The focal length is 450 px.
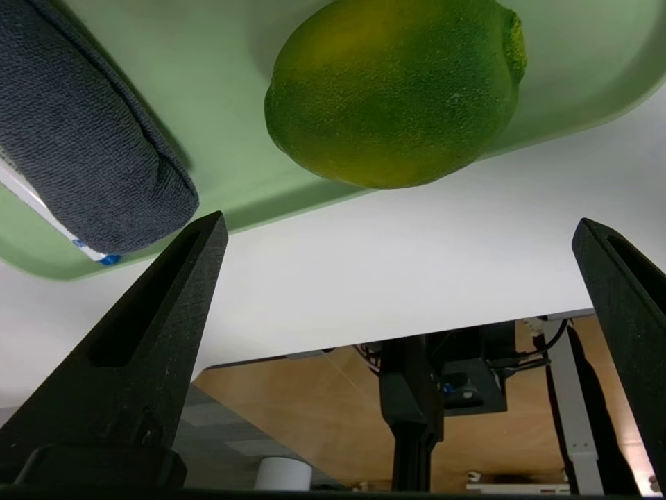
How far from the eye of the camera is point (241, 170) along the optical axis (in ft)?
0.74

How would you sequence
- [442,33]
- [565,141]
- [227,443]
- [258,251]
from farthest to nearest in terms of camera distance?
1. [227,443]
2. [258,251]
3. [565,141]
4. [442,33]

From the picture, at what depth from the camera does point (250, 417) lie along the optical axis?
259.3 centimetres

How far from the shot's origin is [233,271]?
29.4 centimetres

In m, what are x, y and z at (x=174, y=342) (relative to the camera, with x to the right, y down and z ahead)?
(-0.030, 0.018, 0.088)

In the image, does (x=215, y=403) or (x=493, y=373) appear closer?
(x=493, y=373)

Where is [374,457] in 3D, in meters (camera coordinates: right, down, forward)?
(0.266, 1.327, 2.846)

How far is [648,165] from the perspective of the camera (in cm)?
18.7

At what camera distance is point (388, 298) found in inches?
11.38

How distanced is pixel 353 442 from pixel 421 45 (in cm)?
284.3

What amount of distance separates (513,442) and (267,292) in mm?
2663

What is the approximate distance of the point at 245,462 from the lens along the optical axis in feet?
10.57

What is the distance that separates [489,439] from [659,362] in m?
2.80

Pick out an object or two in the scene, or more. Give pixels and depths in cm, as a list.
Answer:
- citrus (391, 91): 12.2 cm

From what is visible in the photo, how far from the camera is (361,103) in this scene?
126mm

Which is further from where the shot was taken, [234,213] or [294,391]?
[294,391]

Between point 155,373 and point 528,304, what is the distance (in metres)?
0.25

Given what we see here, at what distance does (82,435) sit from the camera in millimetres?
63
